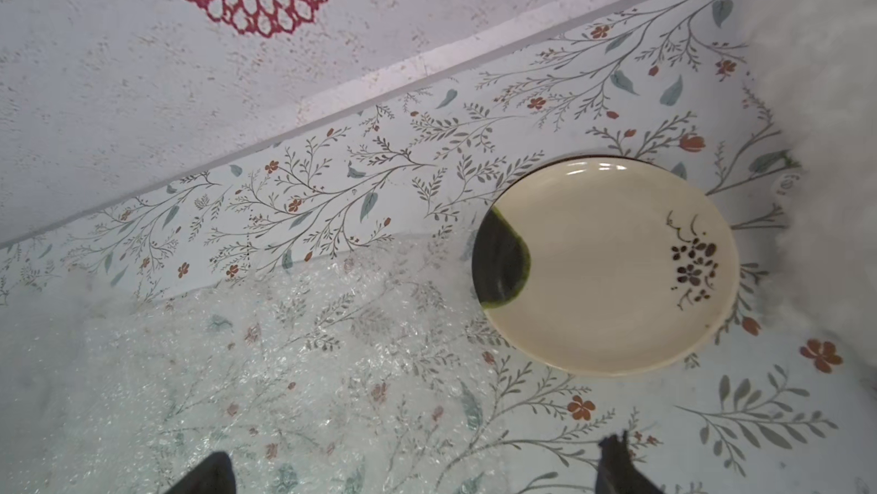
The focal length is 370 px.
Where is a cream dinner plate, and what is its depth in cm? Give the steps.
Position in the image: (607, 253)
Opposite edges: (605, 156), (605, 375)
Size in the image = 375 − 156 = 219 px
Physical size ≈ 14.7 cm
Depth = focal length × physical size ÷ size in the image = 370 × 14.7 ÷ 219 = 24.8 cm
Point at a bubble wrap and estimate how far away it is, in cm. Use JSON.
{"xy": [283, 370], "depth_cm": 31.8}
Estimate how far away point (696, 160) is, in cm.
27.2
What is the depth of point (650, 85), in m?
0.313
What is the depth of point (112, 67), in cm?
41.5
